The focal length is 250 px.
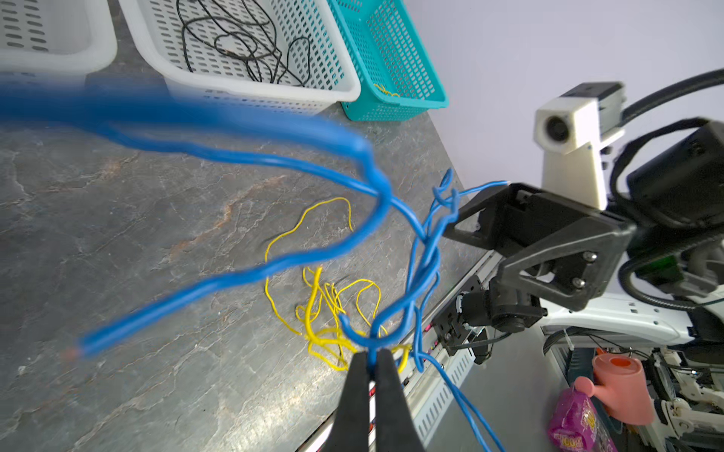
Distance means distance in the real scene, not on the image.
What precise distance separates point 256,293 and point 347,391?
0.889 feet

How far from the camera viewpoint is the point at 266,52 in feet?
1.407

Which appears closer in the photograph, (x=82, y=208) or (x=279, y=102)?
(x=82, y=208)

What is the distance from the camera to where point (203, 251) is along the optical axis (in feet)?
0.953

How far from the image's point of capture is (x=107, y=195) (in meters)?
0.256

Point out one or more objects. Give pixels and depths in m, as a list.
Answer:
- salmon watering can (619, 387): 0.631 m
- pink bag (572, 428): 0.547 m

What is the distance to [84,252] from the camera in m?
0.234

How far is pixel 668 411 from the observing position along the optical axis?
890 mm

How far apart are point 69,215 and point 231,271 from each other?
0.146 meters

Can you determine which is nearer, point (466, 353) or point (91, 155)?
point (91, 155)

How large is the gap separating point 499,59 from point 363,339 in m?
0.754

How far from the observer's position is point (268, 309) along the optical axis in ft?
1.023

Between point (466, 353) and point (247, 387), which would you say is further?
point (466, 353)

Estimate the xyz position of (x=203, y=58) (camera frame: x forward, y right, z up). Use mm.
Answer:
(358, -230, 216)

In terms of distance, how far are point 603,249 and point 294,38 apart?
50.5 centimetres

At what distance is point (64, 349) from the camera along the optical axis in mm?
211

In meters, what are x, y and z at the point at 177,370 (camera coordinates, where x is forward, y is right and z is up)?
(0.246, -0.184, -0.134)

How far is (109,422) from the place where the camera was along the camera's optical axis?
21.2cm
